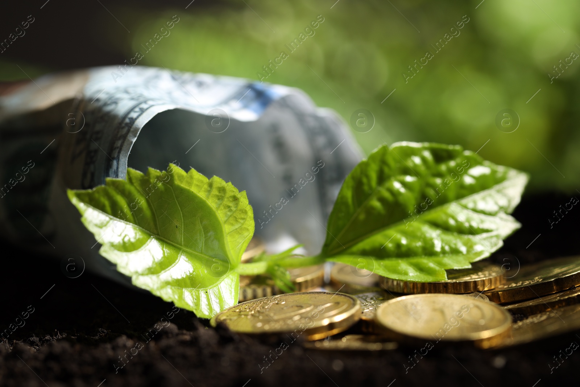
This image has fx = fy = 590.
The estimated length of the gold coin located at (293, 315) is 0.9 inches.
The width of the green leaf located at (422, 211) is 1.0 inches.
The distance between the lens and the plant stem located at (281, 262) is 4.1 inches.
